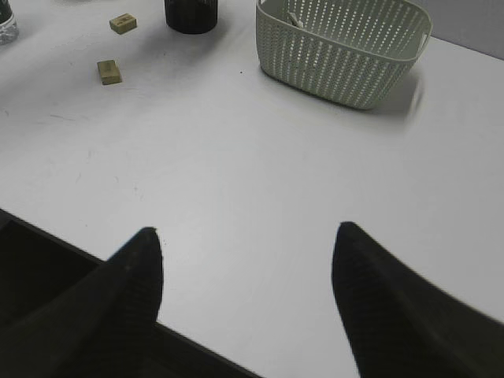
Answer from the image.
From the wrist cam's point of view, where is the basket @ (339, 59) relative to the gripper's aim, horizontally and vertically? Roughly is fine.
I'd say 11 cm to the right and 1 cm up.

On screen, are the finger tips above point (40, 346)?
Yes.

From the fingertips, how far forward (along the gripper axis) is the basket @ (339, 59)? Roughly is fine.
Roughly 36 cm.

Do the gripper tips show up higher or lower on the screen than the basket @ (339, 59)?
In the picture, the gripper tips appear lower than the basket @ (339, 59).

